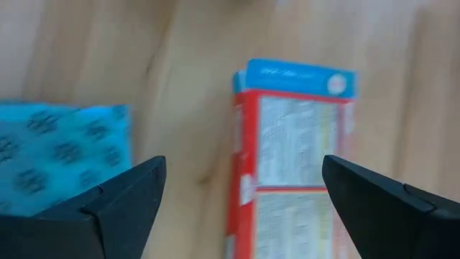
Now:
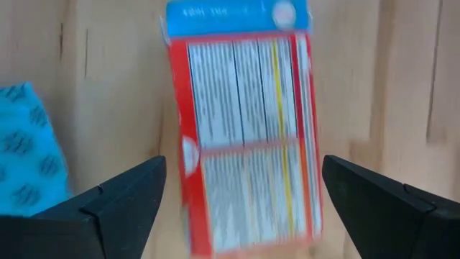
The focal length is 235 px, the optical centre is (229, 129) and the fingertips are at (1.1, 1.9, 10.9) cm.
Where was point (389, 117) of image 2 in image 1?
[409, 176]
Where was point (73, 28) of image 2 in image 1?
[160, 64]
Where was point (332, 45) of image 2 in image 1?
[368, 111]
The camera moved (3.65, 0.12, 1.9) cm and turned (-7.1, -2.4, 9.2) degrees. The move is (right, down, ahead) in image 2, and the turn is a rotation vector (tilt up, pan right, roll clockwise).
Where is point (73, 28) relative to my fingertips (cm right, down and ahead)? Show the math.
Same point in image 1: (160, 64)
Lens distortion: small
Without the rotation = (160, 64) rotated by (7.1, 2.4, -9.2) degrees = (156, 44)
Parallax in x = 156 - 73 = 83 px
Pixels from centre = 156 - 229 = -73 px
Depth = (focal length × move right - pixels from centre × move ahead) / parallax = (235 × 3.65 - (-73) × 1.9) / 83 = (857.75 - (-138.7)) / 83 = 996.45 / 83 = 12.0 cm
Right of the camera ≈ -8.1 cm
Down from the camera ≈ -5.3 cm
Offset = (right, down, depth) - fingertips = (-8.1, -5.3, 12.0) - (1.1, 1.9, 10.9) = (-9.2, -7.2, 1.1) cm
Between the fingers? no
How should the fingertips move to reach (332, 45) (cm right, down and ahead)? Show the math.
Same point in image 1: (368, 111)
Lens distortion: small
Without the rotation = (368, 111) rotated by (7.1, 2.4, -9.2) degrees = (378, 56)
Parallax in x = 378 - 332 = 46 px
Pixels from centre = 378 - 229 = 149 px
Depth = (focal length × move right - pixels from centre × move ahead) / parallax = (235 × 3.65 - 149 × 1.9) / 46 = (857.75 - 283.1) / 46 = 574.65 / 46 = 12.5 cm
Right of the camera = (x - centre x) × depth / focal length = (332 - 229) × 12.5 / 235 = 5.5 cm
Down from the camera = (y - centre y) × depth / focal length = (45 - 129) × 12.5 / 235 = -4.5 cm
Offset = (right, down, depth) - fingertips = (5.5, -4.5, 12.5) - (1.1, 1.9, 10.9) = (4.4, -6.4, 1.6) cm
Between the fingers? no
